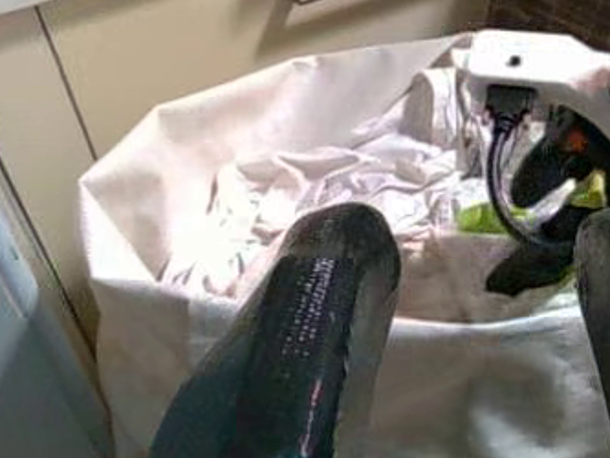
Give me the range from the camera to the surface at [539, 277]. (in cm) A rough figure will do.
39
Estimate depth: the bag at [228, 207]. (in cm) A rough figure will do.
48
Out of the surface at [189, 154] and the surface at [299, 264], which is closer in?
surface at [299, 264]
